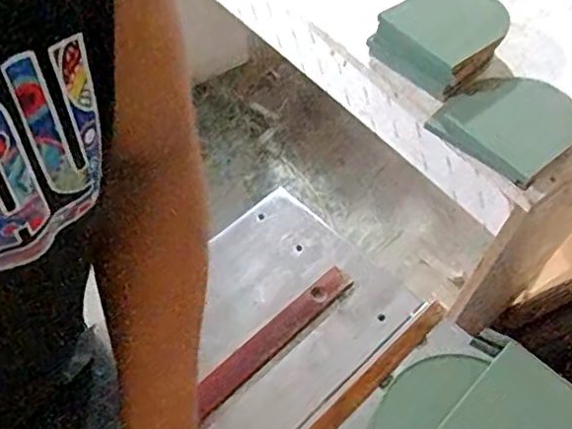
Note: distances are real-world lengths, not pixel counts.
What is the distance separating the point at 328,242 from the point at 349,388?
17.3cm

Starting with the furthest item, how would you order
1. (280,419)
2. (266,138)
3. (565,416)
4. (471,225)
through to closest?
(266,138) → (471,225) → (280,419) → (565,416)

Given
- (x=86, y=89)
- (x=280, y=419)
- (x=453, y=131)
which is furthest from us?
(x=453, y=131)

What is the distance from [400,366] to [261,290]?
168 mm

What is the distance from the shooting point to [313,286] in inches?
25.80

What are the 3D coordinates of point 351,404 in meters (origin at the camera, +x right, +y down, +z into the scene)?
(0.063, 0.184, 0.571)

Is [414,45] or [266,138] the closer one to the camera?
[414,45]

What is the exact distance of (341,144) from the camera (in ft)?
6.24

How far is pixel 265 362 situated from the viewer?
61.3cm

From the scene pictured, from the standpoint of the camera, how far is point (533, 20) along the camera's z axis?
106.0 cm

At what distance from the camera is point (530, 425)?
493 mm

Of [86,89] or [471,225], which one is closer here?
[86,89]

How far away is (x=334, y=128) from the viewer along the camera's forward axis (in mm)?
1917

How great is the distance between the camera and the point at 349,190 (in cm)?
186.3

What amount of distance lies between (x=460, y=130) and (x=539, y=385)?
436 millimetres

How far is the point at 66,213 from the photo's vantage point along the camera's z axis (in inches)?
12.71

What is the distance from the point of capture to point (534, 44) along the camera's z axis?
105.3 centimetres

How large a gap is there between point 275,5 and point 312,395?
1074 millimetres

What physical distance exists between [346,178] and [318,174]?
0.09m

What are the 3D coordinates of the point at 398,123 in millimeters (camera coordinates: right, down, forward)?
(236, -186, 1293)

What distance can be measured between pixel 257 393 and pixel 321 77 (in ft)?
3.13

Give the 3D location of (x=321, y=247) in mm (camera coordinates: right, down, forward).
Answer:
(41, 38, 686)

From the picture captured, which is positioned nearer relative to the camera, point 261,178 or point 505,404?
point 505,404
